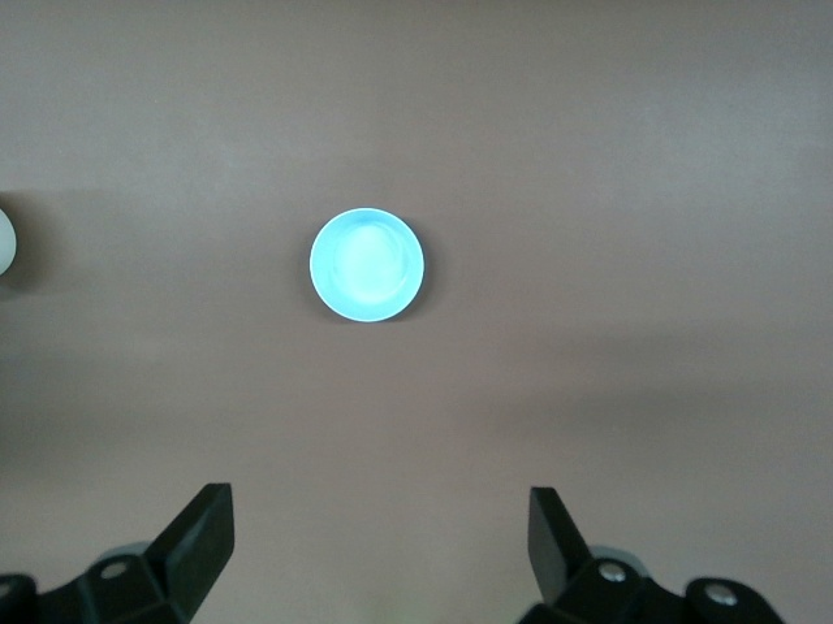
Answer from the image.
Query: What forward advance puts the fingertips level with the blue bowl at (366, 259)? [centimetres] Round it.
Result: 42 centimetres.
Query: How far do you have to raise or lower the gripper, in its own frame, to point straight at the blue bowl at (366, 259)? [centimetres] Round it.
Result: Up 7 centimetres.
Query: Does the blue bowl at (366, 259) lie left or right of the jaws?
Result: Left.
